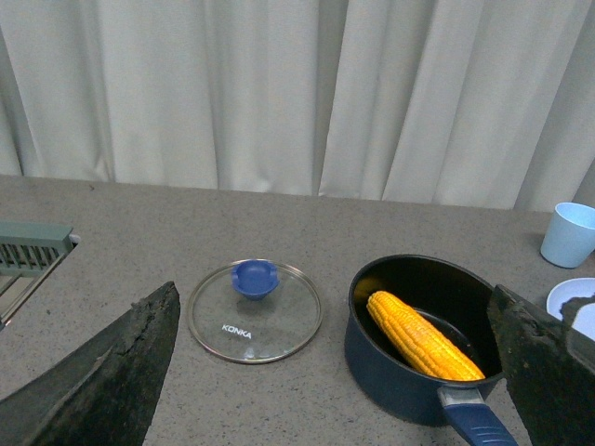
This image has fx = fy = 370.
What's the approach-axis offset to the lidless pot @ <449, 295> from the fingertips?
26.6 cm
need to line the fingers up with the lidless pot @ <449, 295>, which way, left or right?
right
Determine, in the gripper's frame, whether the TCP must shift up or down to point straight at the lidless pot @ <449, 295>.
down
